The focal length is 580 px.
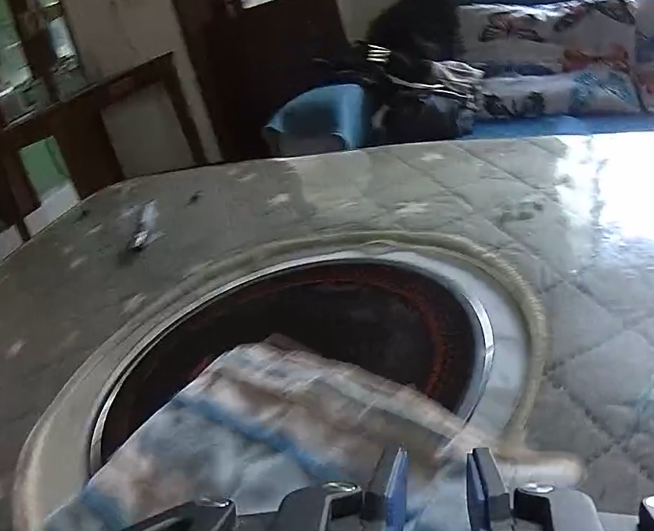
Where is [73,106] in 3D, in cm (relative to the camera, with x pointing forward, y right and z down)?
(246.6, -120.0, -74.7)

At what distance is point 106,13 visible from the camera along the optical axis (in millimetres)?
2832

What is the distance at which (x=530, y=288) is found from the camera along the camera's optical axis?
30.7cm

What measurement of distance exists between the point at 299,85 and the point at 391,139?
1221mm

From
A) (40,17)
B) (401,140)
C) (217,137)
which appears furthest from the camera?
(40,17)

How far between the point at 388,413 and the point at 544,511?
0.126 m

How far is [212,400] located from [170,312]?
0.595 feet

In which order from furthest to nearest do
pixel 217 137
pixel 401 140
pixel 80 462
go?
pixel 217 137
pixel 401 140
pixel 80 462

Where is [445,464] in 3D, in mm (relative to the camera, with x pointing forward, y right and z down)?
(182, 38, 66)

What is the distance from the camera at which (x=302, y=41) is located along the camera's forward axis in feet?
8.326

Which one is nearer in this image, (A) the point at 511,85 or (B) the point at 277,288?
(B) the point at 277,288

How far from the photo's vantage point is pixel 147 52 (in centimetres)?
282.8

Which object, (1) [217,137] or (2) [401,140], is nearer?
(2) [401,140]

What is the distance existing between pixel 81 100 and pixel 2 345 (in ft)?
7.669

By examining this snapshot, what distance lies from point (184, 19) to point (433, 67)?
161.5cm

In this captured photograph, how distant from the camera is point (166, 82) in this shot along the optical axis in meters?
2.826

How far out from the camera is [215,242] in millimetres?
502

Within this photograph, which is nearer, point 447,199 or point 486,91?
point 447,199

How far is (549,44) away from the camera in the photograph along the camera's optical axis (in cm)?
163.5

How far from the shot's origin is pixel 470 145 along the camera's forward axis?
0.534 m

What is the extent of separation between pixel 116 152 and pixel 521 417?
11.382ft

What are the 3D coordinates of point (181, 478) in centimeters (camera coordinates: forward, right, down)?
(22.5, -6.3, 8.6)

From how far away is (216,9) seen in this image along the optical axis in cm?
278.0
